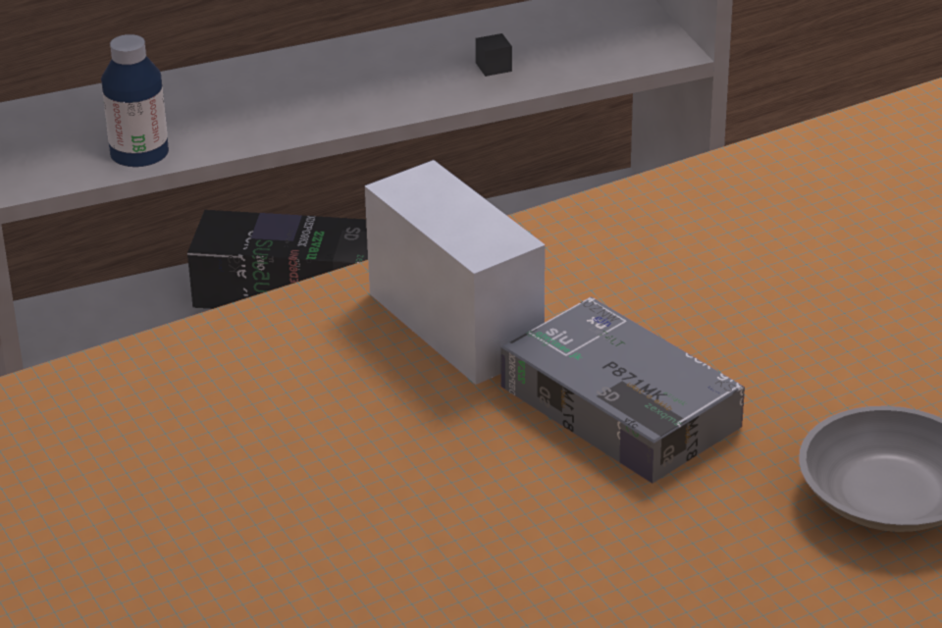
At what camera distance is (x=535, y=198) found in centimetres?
249.1

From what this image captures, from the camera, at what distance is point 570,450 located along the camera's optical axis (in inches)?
40.96

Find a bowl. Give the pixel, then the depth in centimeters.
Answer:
(877, 466), 102.2 centimeters

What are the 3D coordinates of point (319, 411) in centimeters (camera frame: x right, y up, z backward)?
(-6.8, -4.4, -106.6)

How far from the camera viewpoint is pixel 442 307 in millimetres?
1082

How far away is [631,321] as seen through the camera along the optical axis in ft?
3.537

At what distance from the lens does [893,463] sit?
1.024 metres

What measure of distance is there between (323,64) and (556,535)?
4.385 feet

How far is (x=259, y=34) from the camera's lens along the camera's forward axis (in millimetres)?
2820

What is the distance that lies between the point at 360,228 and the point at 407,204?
1241 millimetres

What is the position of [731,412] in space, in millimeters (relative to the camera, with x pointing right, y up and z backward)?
(114, -43, -1040)

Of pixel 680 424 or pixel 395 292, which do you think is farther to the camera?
pixel 395 292

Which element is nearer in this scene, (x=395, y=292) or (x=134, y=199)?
(x=395, y=292)

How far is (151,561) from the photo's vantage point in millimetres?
985

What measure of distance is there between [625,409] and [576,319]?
70 millimetres

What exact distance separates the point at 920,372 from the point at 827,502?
0.416 feet

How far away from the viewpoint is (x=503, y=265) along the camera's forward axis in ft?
3.456

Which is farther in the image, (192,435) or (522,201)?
(522,201)
